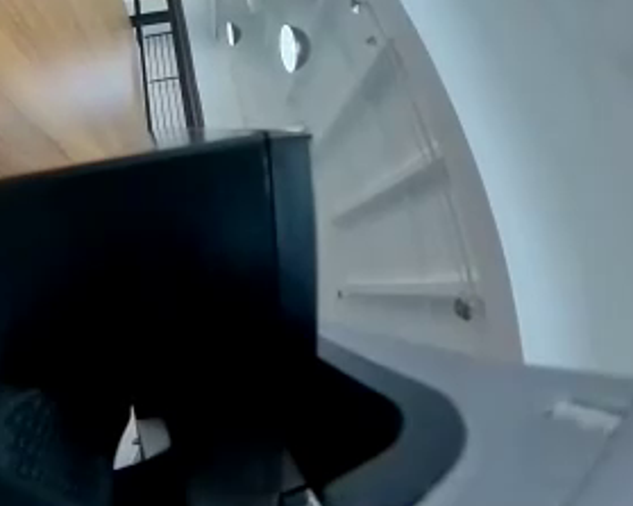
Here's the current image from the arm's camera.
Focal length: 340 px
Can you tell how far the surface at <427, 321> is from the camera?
Around 490 cm.

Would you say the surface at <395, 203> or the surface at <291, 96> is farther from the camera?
The surface at <291, 96>.

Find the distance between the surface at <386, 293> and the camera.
Around 566 cm.

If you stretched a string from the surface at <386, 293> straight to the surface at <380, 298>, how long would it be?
Around 28 cm.

